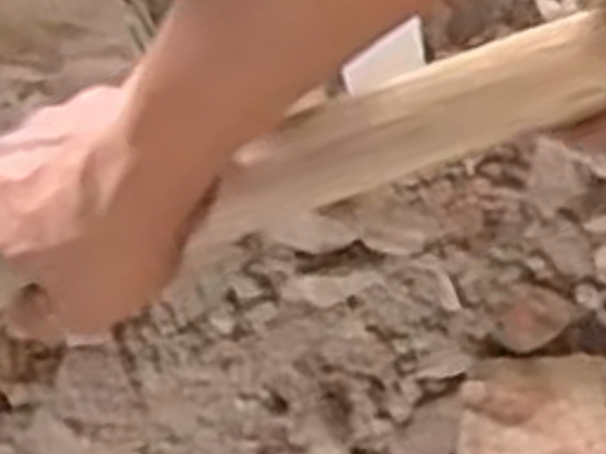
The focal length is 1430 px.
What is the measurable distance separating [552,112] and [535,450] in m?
0.333

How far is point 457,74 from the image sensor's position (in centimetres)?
48.0

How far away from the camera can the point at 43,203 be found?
48.4cm

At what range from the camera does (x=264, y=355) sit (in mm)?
873

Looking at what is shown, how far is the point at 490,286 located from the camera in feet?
2.697

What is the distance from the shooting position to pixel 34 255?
19.37 inches

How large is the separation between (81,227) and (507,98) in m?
0.145

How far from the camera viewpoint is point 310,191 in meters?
0.507

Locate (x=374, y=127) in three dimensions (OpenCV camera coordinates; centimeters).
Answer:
(2.4, -3.4, 48.8)

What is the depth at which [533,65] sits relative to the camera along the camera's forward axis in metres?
0.469

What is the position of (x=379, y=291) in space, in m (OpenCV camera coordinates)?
(0.045, 0.038, 0.844)

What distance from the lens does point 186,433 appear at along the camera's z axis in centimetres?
89.6

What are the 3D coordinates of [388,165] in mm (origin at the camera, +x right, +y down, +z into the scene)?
(30, -21, 495)

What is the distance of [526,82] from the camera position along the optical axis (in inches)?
18.48

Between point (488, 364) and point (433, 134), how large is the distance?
1.139 feet

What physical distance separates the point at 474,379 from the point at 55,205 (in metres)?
0.377
